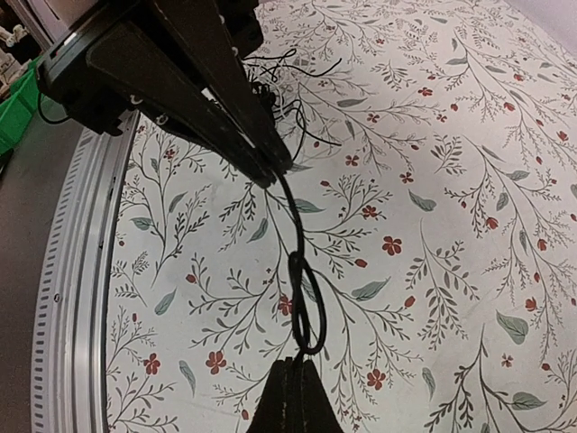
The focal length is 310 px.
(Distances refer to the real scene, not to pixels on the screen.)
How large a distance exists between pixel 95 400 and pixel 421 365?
11.42 inches

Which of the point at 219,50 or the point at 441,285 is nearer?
the point at 219,50

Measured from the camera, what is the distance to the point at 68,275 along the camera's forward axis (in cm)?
29.3

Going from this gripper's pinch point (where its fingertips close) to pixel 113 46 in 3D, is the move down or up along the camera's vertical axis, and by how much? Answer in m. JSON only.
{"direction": "up", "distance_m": 0.110}

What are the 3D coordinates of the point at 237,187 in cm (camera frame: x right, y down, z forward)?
(-5.1, -2.7, 30.0)

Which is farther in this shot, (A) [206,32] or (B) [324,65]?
(B) [324,65]

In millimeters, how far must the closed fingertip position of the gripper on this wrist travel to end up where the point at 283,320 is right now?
136

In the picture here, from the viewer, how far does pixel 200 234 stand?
281 millimetres

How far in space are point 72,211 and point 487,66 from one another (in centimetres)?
58.9

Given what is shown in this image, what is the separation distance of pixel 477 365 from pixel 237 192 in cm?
25.8

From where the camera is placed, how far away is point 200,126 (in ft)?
0.299

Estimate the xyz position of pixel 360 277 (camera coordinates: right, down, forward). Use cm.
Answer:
(5.5, 4.9, 23.1)

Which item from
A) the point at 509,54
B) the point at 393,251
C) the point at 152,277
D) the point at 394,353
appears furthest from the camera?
the point at 509,54

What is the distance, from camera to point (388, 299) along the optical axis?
21.7cm

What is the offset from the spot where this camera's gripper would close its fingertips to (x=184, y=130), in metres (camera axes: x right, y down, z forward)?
(-0.047, -0.089, 0.031)

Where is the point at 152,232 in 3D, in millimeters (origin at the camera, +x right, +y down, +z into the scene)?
(-141, 18, 296)

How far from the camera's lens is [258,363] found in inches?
8.40

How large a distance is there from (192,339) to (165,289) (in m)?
0.056

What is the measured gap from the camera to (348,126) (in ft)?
1.012

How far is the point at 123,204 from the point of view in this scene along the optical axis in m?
0.326

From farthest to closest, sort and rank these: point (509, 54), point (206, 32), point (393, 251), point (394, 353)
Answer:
point (509, 54) > point (393, 251) > point (394, 353) > point (206, 32)

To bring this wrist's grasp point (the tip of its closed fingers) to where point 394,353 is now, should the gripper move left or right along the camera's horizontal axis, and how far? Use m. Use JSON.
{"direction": "right", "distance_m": 0.074}

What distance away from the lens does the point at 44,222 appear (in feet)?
1.153

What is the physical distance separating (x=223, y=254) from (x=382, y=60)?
31.0 centimetres

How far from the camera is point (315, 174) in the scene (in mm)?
287

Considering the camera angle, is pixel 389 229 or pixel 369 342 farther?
pixel 389 229

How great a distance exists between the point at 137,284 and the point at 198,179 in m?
0.126
